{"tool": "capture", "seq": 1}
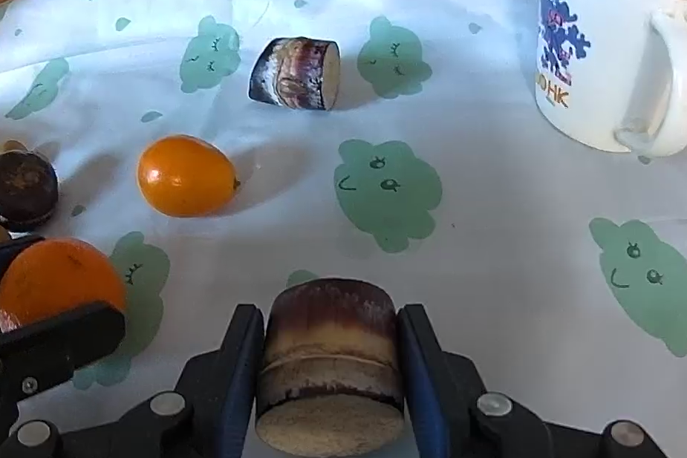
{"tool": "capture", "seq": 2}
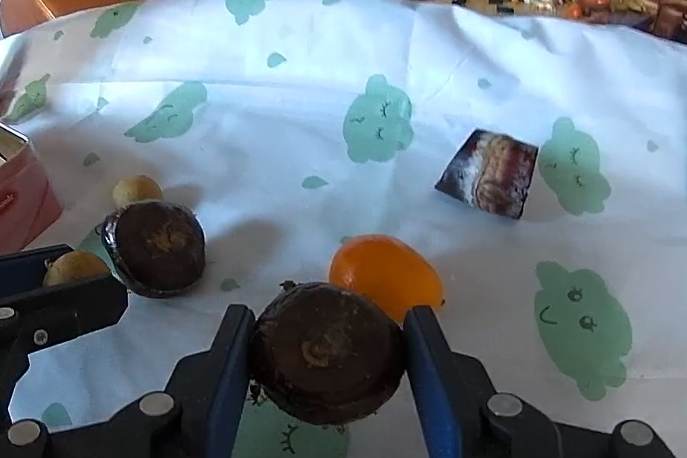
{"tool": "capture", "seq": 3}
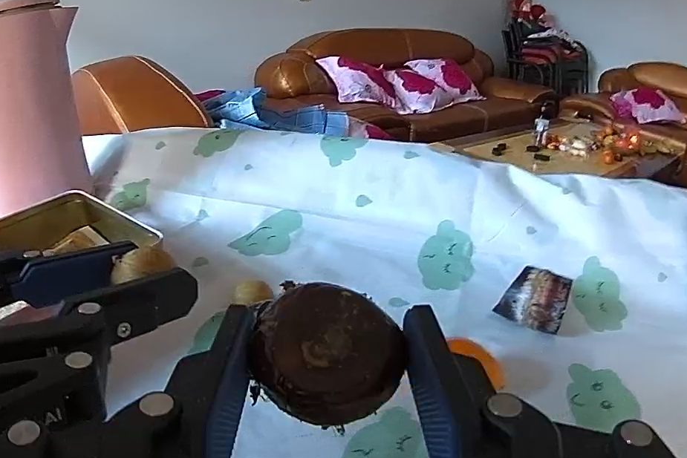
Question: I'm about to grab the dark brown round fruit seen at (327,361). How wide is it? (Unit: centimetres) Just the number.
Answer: 3.7

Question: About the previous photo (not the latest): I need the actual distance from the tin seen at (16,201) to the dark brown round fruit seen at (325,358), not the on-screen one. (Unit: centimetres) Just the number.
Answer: 19.7

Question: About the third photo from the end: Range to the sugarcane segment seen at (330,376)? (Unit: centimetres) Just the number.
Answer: 9.2

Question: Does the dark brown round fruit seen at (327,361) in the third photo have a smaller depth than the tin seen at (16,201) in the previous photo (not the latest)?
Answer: yes

